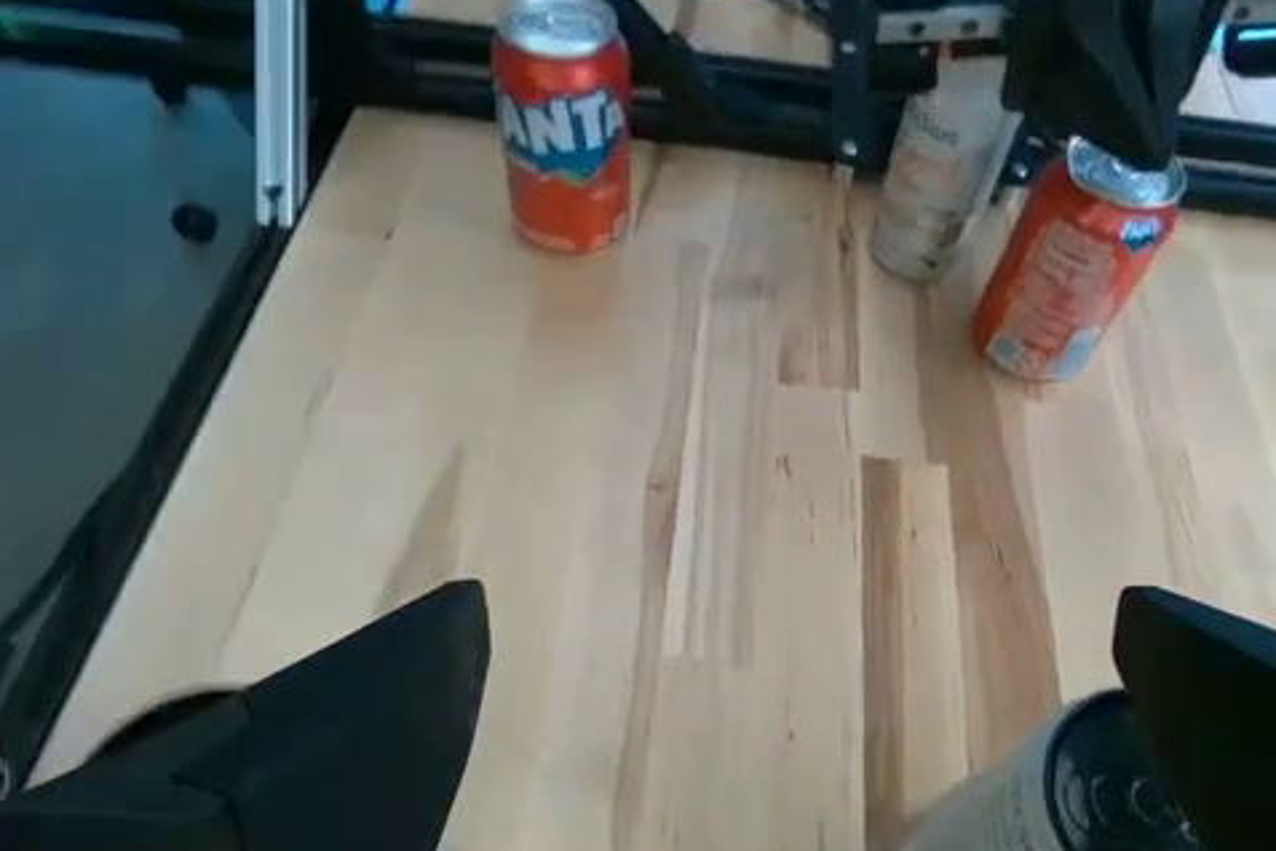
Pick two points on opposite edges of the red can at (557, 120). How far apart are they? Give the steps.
Physical size: about 6.1 cm
Edges: (498, 120), (624, 120)
Size in pixels = 624 - 498 = 126 px
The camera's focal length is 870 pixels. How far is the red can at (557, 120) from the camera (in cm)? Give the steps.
Depth = focal length * physical size / size in pixels = 870 * 6.1 / 126 = 42.1 cm
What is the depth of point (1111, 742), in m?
0.21
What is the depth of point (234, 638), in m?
0.36
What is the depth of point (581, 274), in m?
0.48
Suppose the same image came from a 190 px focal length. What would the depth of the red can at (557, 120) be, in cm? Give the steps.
Depth = focal length * physical size / size in pixels = 190 * 6.1 / 126 = 9.2 cm
